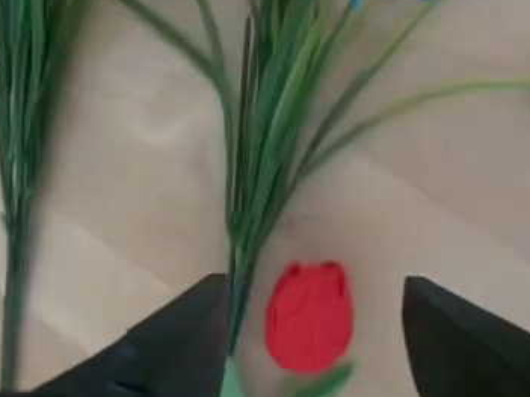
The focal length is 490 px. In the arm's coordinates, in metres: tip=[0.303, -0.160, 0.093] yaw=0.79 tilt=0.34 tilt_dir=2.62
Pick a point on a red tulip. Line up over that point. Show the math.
Red tulip: at (308, 316)
Where the gripper would land: (318, 244)
Offset right in the picture ≈ -0.003 m
Offset up in the picture ≈ -0.025 m
Picture right, in the arm's axes = (cos(yaw), sin(yaw)) = (cos(0.79), sin(0.79)) = (0.704, 0.710)
Picture up, in the arm's axes = (-sin(yaw), cos(yaw)) = (-0.710, 0.704)
Move = offset right × picture right + offset up × picture up = -0.003 × (0.704, 0.710) + (-0.025) × (-0.710, 0.704) = (0.016, -0.020) m
Goal = tip + move = (0.303, -0.160) + (0.016, -0.020) = (0.319, -0.180) m
Distance to move = √(0.016² + (-0.020)²) = 0.026 m
Lined up to begin with (within 0.02 m)? 0.026 ≥ 0.02, so no
